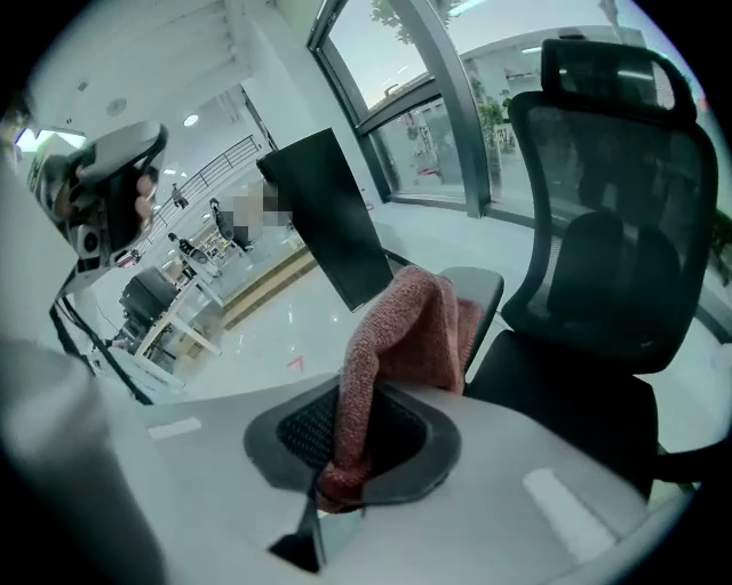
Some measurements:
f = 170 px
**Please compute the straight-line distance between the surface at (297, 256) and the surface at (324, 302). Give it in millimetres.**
1035 mm

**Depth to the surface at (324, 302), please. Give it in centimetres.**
148.6 cm

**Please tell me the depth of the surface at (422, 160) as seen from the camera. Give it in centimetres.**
96.2 cm

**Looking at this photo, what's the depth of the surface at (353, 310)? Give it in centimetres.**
123.3 cm

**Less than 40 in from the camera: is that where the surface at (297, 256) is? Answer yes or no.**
no

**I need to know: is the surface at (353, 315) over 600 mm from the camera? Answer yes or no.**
yes

